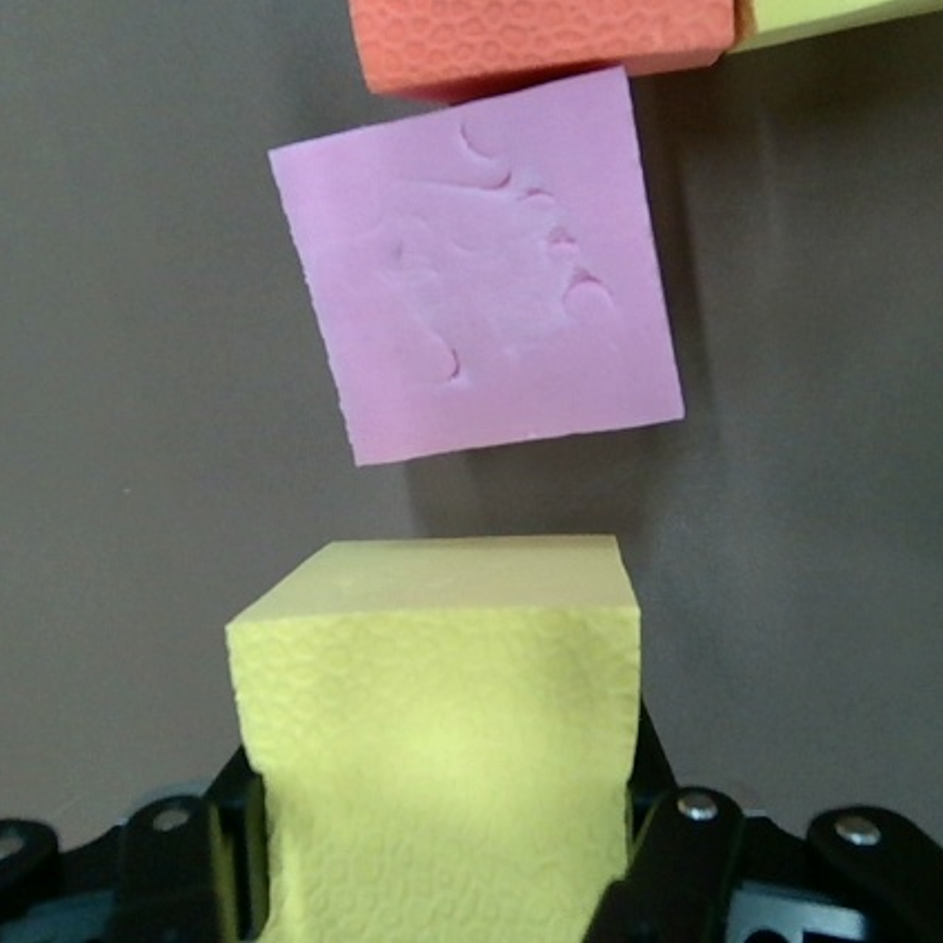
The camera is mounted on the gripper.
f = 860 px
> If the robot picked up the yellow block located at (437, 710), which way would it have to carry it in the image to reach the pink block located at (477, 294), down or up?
up
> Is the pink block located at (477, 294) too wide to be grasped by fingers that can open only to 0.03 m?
yes
